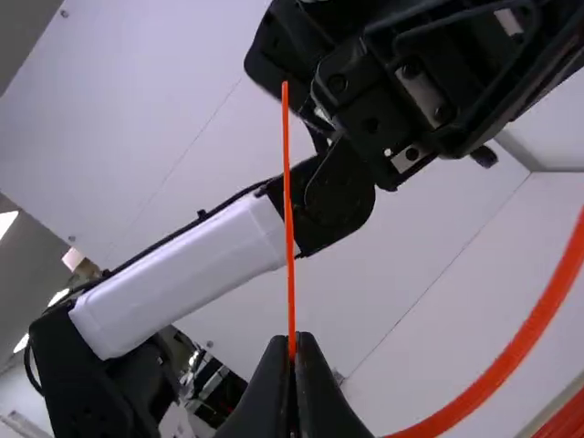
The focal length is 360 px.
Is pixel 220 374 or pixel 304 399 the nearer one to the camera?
pixel 304 399

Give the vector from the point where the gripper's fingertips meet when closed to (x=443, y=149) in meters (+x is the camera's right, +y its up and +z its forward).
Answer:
(0.060, 0.064, 0.048)

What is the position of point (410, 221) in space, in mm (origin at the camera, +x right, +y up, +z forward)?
(255, 4, 782)

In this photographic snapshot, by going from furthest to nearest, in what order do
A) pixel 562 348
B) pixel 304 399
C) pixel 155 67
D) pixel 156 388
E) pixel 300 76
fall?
pixel 155 67 > pixel 562 348 > pixel 156 388 > pixel 300 76 > pixel 304 399

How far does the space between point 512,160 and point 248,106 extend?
57.5cm

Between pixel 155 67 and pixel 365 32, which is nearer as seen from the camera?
pixel 365 32

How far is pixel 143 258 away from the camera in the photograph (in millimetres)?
280

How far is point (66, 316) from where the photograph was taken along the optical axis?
26.3 cm

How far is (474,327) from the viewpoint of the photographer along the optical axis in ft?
1.93

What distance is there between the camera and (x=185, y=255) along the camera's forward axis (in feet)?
0.84

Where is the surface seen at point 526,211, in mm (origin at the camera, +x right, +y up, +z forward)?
(452, 23, 686)

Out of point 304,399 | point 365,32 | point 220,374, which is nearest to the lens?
point 304,399

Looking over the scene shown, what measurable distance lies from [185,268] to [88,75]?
2.266 feet

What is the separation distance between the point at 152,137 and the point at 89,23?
26.0cm

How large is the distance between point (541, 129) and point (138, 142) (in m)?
0.80

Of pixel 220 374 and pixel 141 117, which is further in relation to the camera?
pixel 220 374

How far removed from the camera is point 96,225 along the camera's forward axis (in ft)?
2.58

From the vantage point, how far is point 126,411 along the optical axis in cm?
26.7

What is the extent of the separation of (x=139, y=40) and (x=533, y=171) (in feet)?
2.87

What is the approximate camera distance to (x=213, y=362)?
6.055 ft

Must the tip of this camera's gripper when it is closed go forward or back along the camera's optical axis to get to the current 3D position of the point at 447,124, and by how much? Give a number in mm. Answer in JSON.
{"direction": "forward", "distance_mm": 41}

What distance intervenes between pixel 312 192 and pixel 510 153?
70.9 centimetres

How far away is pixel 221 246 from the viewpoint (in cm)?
25.2

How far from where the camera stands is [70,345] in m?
0.26

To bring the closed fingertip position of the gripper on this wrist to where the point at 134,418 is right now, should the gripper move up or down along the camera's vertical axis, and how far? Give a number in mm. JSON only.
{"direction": "down", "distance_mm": 117}

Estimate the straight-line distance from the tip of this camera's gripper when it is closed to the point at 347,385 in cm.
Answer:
79.3

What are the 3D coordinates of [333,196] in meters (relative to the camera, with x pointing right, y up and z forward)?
(0.026, 0.017, 0.231)
